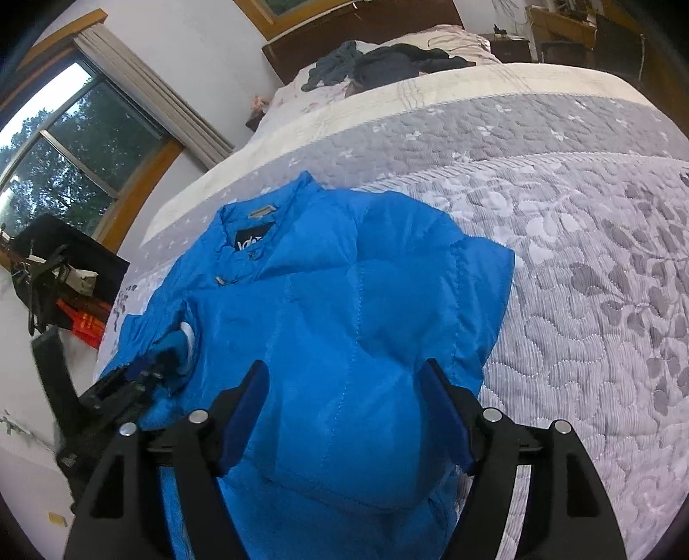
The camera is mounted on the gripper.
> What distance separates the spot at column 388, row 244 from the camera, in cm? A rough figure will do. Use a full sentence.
The camera is separated from the spot at column 388, row 244 by 19 cm.
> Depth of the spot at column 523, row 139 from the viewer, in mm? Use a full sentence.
Relative to the camera, the spot at column 523, row 139 sits at a depth of 193 mm.
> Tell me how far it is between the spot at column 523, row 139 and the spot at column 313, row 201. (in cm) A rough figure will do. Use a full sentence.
A straight line from the spot at column 523, row 139 to the spot at column 313, row 201 would be 24 cm long.
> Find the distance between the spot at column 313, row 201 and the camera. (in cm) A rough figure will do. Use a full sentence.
The depth of the spot at column 313, row 201 is 25 cm.
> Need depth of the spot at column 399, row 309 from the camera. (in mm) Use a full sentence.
From the viewpoint of this photo, the spot at column 399, row 309 is 142 mm away.
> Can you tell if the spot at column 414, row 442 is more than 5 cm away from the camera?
Yes
